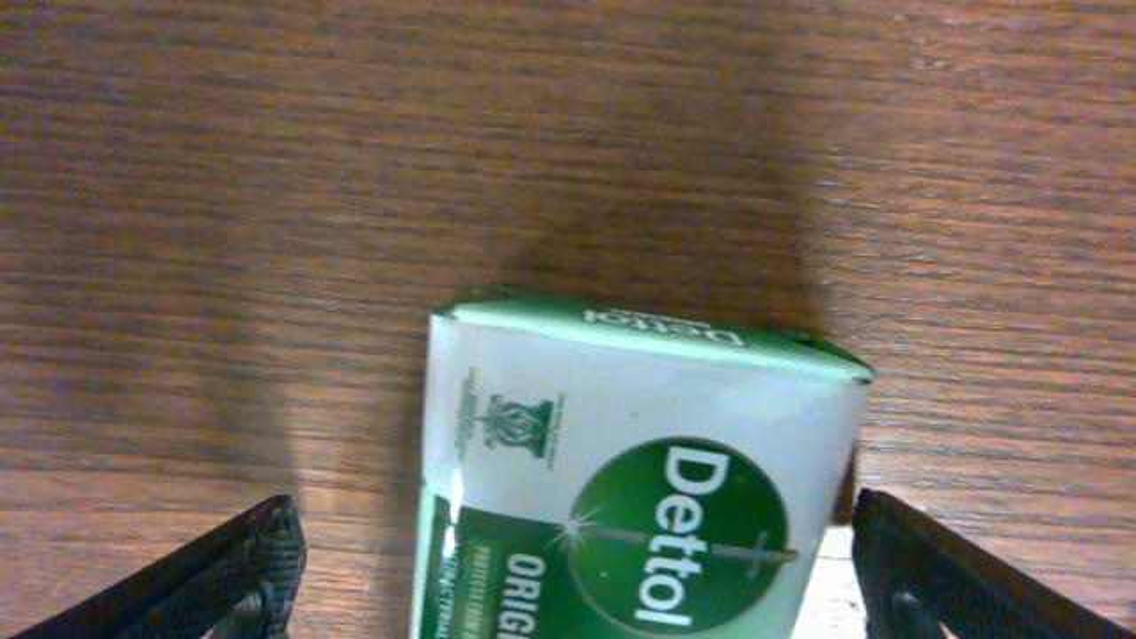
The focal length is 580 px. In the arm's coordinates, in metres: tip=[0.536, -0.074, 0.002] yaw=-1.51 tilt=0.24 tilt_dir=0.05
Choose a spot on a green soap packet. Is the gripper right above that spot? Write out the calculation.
Green soap packet: pixel (641, 480)
Where the gripper would land: (561, 528)
Gap right in the picture: about 0.010 m
Gap up in the picture: about 0.019 m
Picture right, in the arm's axes = (cos(yaw), sin(yaw)) = (cos(-1.51), sin(-1.51)) = (0.061, -0.998)
Picture up, in the arm's axes = (-sin(yaw), cos(yaw)) = (0.998, 0.061)
Move = gap right * picture right + gap up * picture up = 0.010 * (0.061, -0.998) + 0.019 * (0.998, 0.061) = (0.020, -0.009) m
New position = tip + move = (0.536, -0.074) + (0.020, -0.009) = (0.556, -0.083) m
Length of the move = sqrt(0.020^2 + (-0.009)^2) = 0.022 m
Lined up (within 0.02 m)? 0.022 >= 0.02, so no
